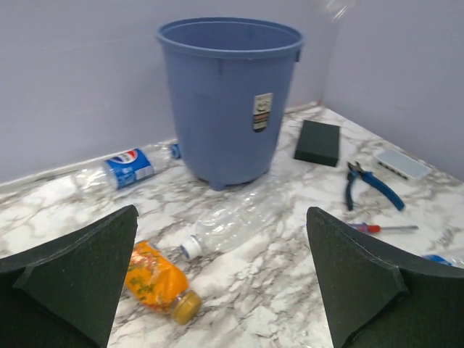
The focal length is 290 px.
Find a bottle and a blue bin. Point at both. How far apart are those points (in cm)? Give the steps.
Bottle: pixel (155, 280), depth ≈ 36.1 cm
Blue bin: pixel (230, 65), depth ≈ 39.0 cm
Offset in the image plane ≈ 30.1 cm
Depth offset = 39.0 - 36.1 = 2.9 cm
Total distance = √(offset in the image plane² + depth offset²) = √(30.1² + 2.9²) = 30.2 cm
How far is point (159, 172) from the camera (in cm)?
60.9
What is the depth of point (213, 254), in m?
0.455
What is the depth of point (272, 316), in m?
0.380
